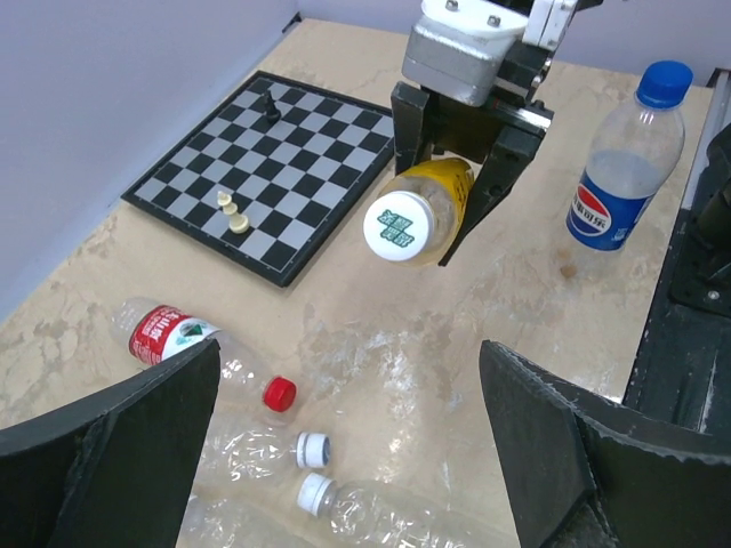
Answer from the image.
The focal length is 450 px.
Query: If the yellow bottle seen at <412, 223> is struck on the side facing toward the red cap seen at <280, 394>, which way does it get knocked from the camera's view, right or left?
Result: right
Query: If a robot correctly reported which side of the red cap seen at <280, 394> the yellow bottle seen at <412, 223> is on, what did it report, left or right?
Result: right
Query: A laser rangefinder at the camera fires one pulse that strikes both the red cap seen at <280, 394> and the yellow bottle seen at <412, 223>. Does the reflection off the red cap seen at <280, 394> come back later?
Result: yes
Query: If a waterline drawn on the image rose steadily from its bottom edge, which of the yellow bottle seen at <412, 223> or the red cap seen at <280, 394> would it reach first?
Result: the red cap
Query: If two balls were rolled at equal speed straight from the camera, one to the yellow bottle seen at <412, 223> and one to the red cap seen at <280, 394>, which object would be hit first, the red cap seen at <280, 394> or the yellow bottle seen at <412, 223>?
Result: the yellow bottle
